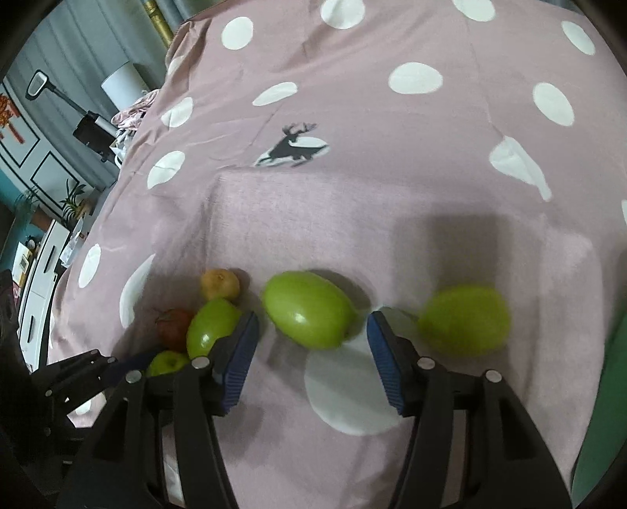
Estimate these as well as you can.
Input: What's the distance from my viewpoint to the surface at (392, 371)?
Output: Looks like 79 millimeters.
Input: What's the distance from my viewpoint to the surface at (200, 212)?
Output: Looks like 167 millimeters.
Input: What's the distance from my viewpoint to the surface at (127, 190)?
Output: Looks like 286 millimeters.
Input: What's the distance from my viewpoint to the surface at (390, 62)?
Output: Looks like 232 millimeters.
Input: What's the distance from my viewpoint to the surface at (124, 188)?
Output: Looks like 295 millimeters.
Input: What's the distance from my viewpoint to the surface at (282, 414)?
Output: Looks like 113 millimeters.
